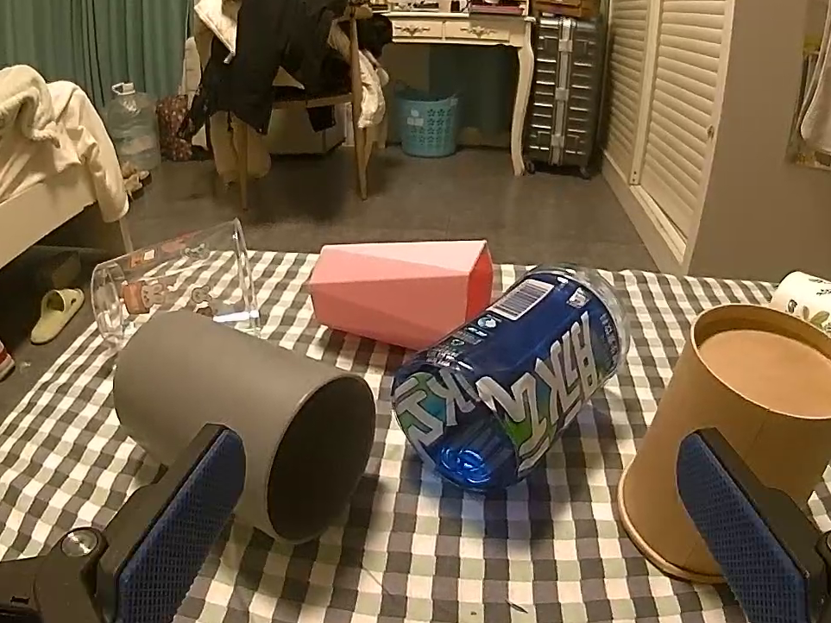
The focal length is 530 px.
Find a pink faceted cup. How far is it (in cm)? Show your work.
Position in the image: (401, 288)
Opposite edges: (399, 241), (402, 347)
Apparent size = sqrt((402 - 399)^2 + (347 - 241)^2) = 106 px
Real size: about 6.0 cm
Distance = focal length * real size / apparent size = 530 * 6.0 / 106 = 30.0 cm
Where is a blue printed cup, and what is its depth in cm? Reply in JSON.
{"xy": [513, 380], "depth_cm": 19.6}
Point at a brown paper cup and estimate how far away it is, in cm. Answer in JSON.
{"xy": [747, 431], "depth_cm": 15.2}
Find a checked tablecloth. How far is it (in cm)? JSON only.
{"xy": [462, 620], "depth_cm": 16.5}
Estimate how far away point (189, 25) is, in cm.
262.4
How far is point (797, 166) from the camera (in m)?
1.131
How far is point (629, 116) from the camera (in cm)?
206.9
